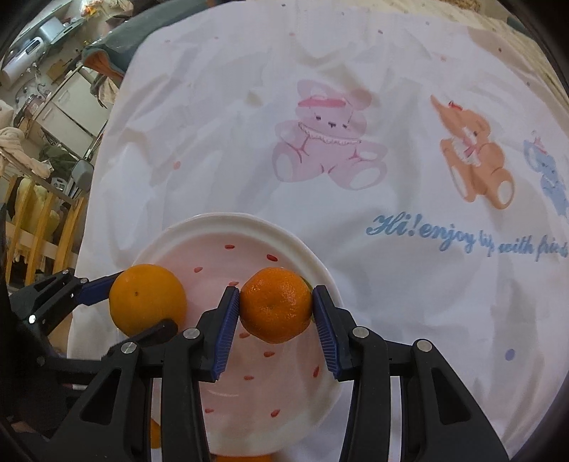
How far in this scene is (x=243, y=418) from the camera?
0.128 m

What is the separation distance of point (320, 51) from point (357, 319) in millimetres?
347

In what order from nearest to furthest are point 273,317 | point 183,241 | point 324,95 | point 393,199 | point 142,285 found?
point 273,317 → point 142,285 → point 393,199 → point 183,241 → point 324,95

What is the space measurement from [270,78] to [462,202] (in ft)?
0.862

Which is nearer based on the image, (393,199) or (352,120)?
(393,199)

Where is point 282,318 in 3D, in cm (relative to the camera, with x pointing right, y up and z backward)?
(0.4, -4.1, -10.5)

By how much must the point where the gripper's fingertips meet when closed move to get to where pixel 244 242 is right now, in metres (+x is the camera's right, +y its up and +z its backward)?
(-0.026, 0.032, -0.043)

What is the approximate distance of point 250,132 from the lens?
0.681 feet

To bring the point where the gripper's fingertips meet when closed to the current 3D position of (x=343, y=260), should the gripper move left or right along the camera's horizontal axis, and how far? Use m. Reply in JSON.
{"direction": "right", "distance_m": 0.048}

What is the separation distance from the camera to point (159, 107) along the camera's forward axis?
0.256m

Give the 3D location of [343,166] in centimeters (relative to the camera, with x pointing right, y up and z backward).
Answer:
(5.9, 6.2, -18.1)

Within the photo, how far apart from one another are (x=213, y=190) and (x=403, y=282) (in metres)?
0.178

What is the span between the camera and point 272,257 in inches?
6.55

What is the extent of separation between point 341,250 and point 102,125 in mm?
2668

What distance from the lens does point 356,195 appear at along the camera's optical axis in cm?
16.7

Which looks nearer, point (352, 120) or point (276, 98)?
point (352, 120)

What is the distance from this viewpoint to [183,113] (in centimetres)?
24.7

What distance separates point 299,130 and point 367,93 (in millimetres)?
98

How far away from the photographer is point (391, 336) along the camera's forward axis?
0.412 feet

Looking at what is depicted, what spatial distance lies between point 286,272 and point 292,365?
3.11 inches

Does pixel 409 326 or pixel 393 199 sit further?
pixel 393 199

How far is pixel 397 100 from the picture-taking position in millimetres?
177

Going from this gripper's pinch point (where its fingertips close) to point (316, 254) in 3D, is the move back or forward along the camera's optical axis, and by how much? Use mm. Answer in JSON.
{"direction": "forward", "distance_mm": 34}

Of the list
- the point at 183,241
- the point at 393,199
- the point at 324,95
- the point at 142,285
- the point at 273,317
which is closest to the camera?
the point at 273,317

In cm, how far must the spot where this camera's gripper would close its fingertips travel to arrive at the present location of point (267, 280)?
2.0

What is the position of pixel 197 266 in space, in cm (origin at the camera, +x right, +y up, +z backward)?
(-6.8, -2.6, -18.3)

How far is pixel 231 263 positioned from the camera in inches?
7.02
